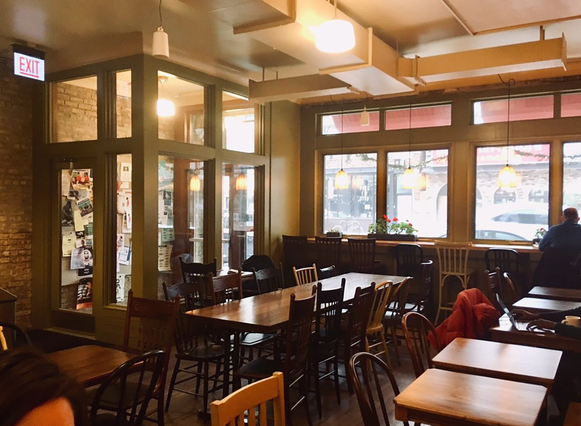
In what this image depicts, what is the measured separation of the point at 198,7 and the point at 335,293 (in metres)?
2.27

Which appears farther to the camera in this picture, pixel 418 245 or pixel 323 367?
pixel 418 245

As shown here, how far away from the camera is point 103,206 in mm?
5598

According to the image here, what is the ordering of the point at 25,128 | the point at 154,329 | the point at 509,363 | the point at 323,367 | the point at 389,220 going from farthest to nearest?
the point at 389,220 → the point at 25,128 → the point at 323,367 → the point at 154,329 → the point at 509,363

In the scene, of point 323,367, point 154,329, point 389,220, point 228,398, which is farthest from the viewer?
point 389,220

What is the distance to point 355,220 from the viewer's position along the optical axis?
795cm

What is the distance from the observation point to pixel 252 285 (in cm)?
578

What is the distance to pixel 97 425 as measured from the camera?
2.56m

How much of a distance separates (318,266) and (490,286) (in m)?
3.51

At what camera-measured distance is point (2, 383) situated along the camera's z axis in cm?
79

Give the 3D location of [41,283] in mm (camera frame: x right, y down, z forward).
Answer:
(-2966, 839, 6098)

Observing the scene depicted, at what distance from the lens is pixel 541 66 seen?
500 centimetres

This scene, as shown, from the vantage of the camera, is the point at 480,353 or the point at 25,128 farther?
the point at 25,128

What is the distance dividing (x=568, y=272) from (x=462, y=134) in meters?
2.36

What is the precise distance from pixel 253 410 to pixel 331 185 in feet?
21.4

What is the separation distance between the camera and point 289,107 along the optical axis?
25.8ft

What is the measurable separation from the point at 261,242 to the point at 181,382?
3.57 m

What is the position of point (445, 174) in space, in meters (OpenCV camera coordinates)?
(2.20, -0.54, 7.30)

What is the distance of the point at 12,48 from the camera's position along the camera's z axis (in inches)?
216

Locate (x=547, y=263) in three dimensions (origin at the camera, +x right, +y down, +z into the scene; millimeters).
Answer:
(2839, 559, 5660)

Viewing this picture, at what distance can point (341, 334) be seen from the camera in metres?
4.52

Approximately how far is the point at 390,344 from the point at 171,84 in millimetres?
3824

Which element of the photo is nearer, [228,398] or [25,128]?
[228,398]
